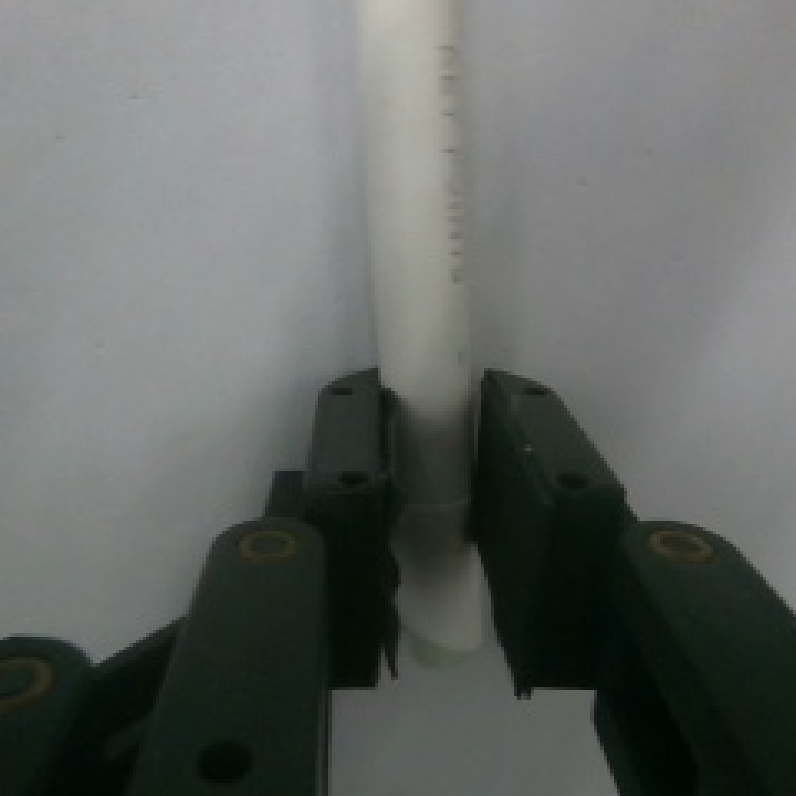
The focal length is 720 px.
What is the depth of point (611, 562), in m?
0.070
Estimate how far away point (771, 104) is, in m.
0.105
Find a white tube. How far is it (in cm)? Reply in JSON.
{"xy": [416, 300], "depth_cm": 8.2}
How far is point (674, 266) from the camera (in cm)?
10.9
